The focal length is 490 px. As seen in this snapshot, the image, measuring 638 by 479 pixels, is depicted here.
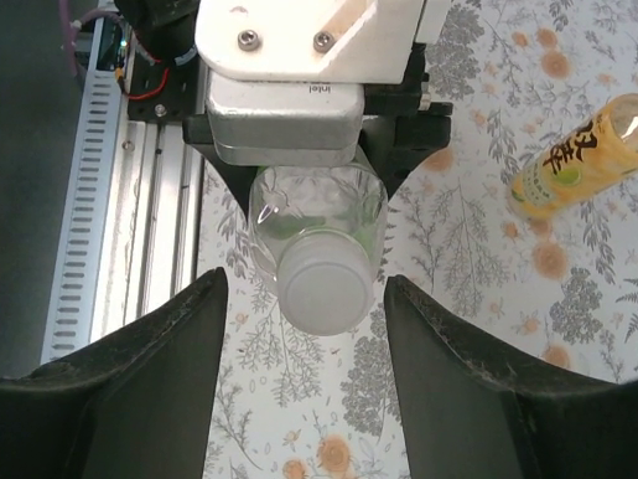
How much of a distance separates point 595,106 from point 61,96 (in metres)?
0.632

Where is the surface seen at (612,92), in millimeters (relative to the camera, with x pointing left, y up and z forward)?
(-375, 188, 617)

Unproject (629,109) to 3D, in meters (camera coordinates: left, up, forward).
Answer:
(-0.246, 0.103, 0.383)

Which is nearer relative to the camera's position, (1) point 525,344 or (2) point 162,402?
(2) point 162,402

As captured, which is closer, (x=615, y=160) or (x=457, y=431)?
(x=457, y=431)

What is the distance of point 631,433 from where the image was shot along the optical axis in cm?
4.2

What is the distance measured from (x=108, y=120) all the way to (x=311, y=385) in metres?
0.345

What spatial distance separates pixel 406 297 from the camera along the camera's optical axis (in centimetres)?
12.1

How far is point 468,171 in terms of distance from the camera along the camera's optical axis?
1.822 feet

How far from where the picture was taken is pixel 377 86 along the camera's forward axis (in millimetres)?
130

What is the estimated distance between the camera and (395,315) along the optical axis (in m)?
0.131

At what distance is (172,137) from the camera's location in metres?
0.516

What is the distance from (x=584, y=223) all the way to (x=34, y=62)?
0.641 meters

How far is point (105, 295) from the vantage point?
463 mm

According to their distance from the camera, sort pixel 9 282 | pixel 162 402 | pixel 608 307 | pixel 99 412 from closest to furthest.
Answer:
pixel 99 412, pixel 162 402, pixel 9 282, pixel 608 307

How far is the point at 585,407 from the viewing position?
46mm

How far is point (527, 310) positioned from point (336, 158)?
0.442m

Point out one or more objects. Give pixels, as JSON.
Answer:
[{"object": "whitish cap", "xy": [322, 288]}]
